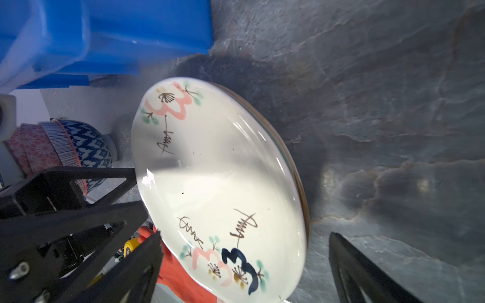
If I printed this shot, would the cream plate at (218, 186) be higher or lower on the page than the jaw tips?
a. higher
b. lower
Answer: a.
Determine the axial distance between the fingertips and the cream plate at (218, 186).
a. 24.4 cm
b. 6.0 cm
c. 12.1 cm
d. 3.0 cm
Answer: b.
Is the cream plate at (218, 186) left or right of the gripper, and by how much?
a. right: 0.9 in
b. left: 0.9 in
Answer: b.
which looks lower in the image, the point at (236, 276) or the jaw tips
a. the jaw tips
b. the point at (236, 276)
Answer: b.
